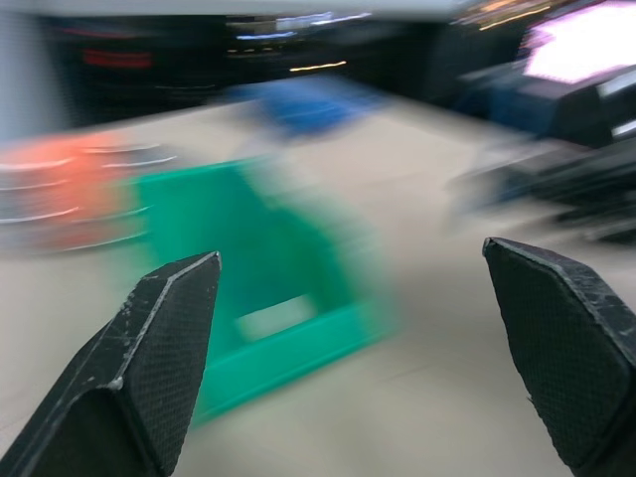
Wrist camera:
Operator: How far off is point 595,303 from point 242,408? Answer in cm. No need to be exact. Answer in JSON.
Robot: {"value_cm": 18}
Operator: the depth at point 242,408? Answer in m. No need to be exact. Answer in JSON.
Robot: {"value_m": 0.21}
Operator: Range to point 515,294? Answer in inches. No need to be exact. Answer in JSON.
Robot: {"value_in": 3}
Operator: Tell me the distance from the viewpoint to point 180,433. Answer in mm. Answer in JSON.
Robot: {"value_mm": 71}
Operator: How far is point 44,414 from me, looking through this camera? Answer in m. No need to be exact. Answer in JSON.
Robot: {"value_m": 0.05}
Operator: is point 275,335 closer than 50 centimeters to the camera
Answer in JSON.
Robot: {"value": true}
